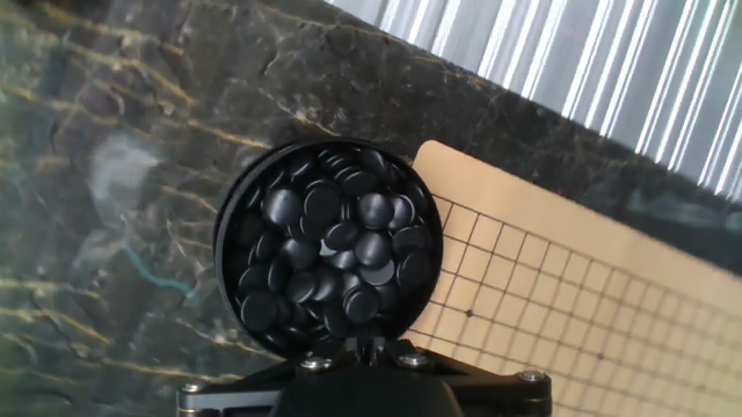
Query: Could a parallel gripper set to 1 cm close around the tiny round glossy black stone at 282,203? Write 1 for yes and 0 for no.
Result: 0
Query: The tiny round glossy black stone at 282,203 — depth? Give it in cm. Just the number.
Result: 28.2
